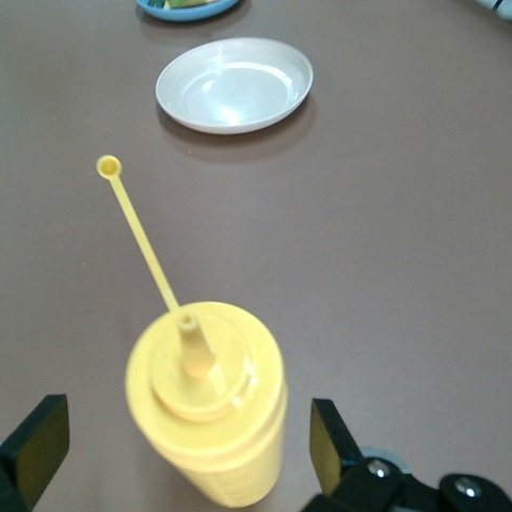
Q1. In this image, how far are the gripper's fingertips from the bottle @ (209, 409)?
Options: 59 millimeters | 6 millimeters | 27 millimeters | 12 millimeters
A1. 27 millimeters

